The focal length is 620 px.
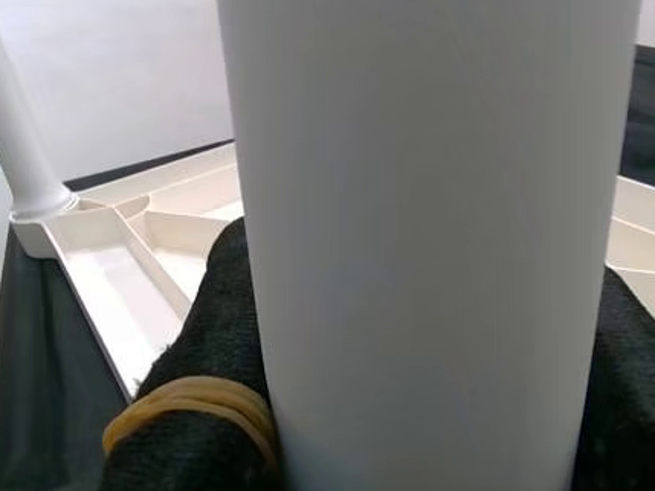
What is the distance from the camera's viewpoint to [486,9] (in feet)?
0.175

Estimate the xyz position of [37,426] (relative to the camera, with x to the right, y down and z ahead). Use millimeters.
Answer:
(-155, 97, 338)

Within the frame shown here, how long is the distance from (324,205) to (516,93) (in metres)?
0.021

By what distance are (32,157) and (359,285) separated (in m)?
0.496

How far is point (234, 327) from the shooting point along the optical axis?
6.6 centimetres

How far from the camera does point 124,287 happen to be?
403 millimetres

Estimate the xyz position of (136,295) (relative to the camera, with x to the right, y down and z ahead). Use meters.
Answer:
(-0.120, 0.031, 0.394)

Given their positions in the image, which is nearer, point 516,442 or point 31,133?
point 516,442

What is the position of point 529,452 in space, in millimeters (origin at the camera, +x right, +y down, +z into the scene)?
(19, 19, 58)

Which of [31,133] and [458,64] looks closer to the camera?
[458,64]

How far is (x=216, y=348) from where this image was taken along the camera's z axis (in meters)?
0.063

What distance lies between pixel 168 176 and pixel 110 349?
0.791 feet

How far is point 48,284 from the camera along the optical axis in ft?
1.528

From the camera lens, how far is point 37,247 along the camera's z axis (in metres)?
0.498

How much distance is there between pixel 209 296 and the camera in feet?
0.236

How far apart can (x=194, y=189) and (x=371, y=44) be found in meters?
0.480

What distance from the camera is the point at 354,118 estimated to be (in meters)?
0.057

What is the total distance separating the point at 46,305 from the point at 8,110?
0.503ft

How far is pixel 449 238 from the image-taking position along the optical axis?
0.180ft

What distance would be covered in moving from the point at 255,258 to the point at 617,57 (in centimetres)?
4.1

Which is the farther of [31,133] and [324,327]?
[31,133]
